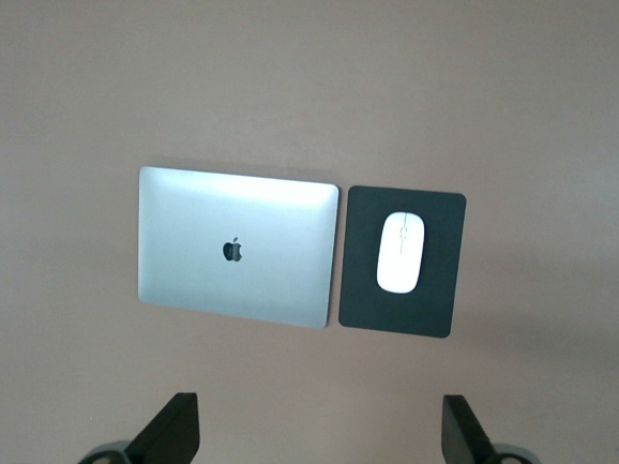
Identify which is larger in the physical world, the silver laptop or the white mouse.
silver laptop
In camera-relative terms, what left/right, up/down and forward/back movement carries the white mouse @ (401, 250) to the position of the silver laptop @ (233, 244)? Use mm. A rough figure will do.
243 to the left, 9 up and 34 forward
